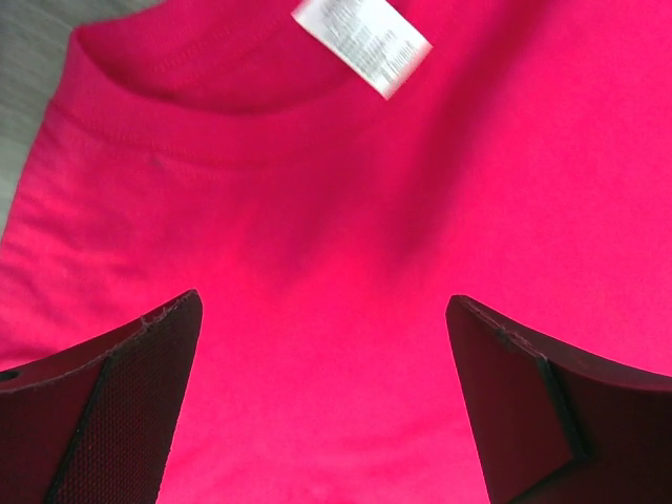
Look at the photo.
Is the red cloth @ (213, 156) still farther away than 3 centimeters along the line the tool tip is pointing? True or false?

true

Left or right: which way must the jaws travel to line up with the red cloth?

left

